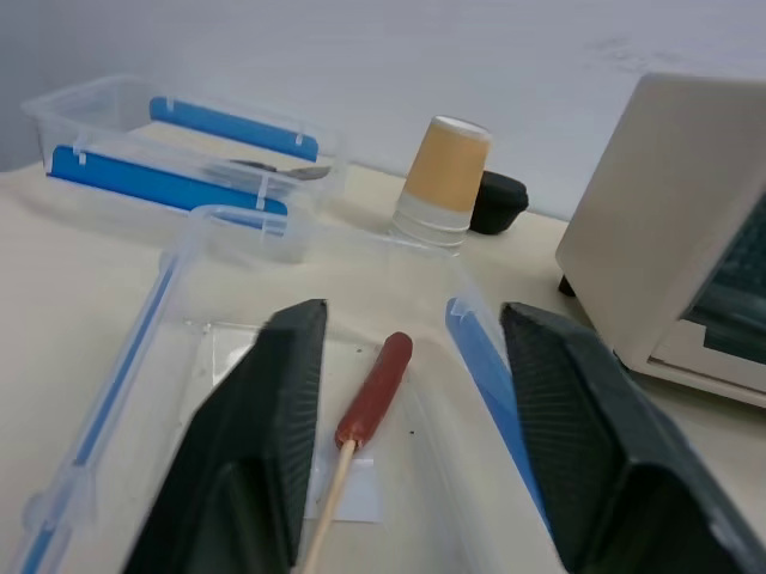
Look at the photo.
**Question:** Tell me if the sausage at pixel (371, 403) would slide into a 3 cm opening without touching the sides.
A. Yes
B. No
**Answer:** A. Yes

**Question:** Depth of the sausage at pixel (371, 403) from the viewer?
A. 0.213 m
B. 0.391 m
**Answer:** A. 0.213 m

